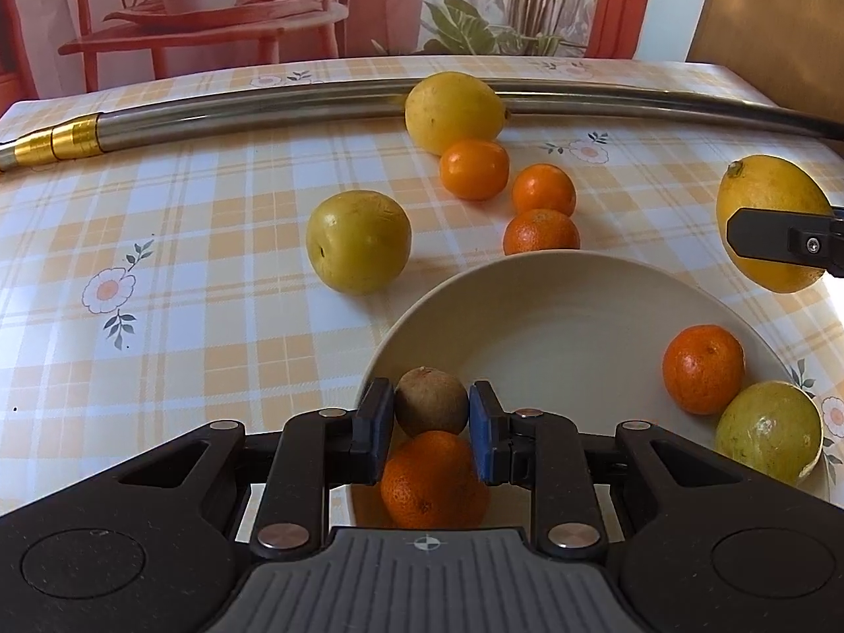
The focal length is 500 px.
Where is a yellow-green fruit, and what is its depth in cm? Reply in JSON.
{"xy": [769, 432], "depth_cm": 14.4}
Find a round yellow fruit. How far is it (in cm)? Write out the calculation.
Location: (359, 242)
Opposite edges: (358, 190), (358, 297)
Apparent size = 297 - 190 = 107 px
Physical size ~ 4.6 cm
Distance = focal length * physical size / apparent size = 500 * 4.6 / 107 = 21.5 cm
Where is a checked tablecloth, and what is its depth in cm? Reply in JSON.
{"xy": [174, 290], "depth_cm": 21.7}
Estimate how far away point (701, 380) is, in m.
0.17
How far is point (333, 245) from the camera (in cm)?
19.9
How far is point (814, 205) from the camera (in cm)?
14.6
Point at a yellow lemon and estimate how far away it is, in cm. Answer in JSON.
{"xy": [454, 112], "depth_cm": 27.7}
